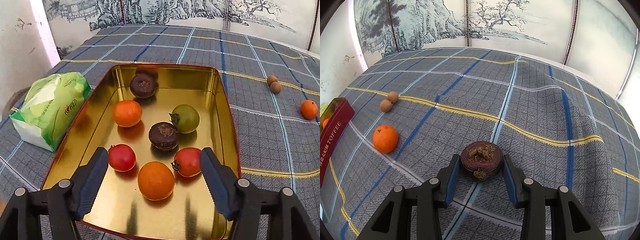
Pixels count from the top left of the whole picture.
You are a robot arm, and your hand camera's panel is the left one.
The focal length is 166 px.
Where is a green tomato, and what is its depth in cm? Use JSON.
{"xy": [186, 119], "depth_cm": 19.5}
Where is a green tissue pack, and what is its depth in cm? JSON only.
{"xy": [51, 107], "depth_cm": 19.1}
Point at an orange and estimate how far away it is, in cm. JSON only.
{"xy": [155, 180], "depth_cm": 13.9}
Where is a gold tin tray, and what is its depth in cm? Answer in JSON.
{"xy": [220, 96], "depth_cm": 21.5}
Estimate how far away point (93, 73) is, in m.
0.354
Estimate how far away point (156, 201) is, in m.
0.151
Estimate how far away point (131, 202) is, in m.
0.151
